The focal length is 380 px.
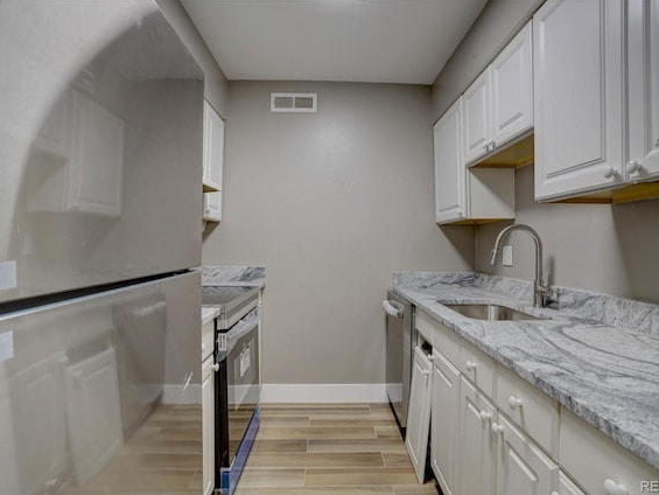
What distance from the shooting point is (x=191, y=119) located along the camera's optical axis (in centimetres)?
96

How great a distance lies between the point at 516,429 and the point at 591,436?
349mm

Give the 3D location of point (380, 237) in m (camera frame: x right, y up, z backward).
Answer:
(0.41, 0.08, -3.01)

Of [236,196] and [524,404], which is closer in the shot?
[524,404]

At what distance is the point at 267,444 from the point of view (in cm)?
235

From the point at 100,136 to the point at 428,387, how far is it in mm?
1797

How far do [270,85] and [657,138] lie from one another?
104 inches

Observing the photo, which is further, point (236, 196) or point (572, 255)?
point (236, 196)

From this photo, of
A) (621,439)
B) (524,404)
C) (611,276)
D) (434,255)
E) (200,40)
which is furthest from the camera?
(434,255)

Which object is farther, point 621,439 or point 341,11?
point 341,11

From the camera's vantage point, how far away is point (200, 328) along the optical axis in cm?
105

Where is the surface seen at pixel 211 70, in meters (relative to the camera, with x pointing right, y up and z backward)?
(-0.79, 1.19, -2.60)

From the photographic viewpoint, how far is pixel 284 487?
1935 millimetres

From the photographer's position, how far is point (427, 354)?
2.00 m

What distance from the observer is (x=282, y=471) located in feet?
6.80

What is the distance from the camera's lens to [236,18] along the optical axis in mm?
2203

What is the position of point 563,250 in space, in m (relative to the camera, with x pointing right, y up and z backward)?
(1.11, -0.01, -1.77)

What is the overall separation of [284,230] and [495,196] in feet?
5.11

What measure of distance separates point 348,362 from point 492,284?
1.25 metres

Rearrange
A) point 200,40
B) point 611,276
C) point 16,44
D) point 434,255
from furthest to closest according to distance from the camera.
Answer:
1. point 434,255
2. point 200,40
3. point 611,276
4. point 16,44

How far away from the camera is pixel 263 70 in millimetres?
2828

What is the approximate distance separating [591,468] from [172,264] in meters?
0.94

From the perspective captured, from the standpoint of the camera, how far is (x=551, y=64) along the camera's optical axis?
4.48 feet
